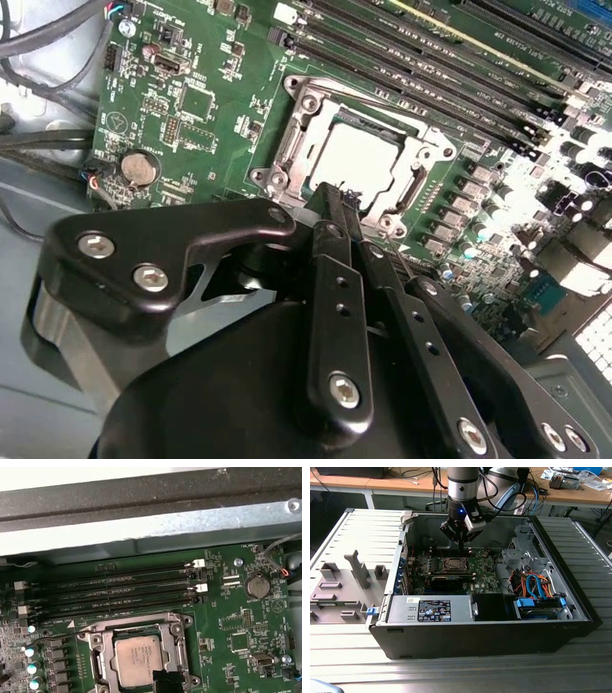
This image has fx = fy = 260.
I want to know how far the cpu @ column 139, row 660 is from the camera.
21.9 centimeters
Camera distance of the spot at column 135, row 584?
22.4 centimeters
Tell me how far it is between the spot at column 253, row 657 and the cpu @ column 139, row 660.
10.3 centimeters
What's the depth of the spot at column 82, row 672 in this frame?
22.4 centimeters
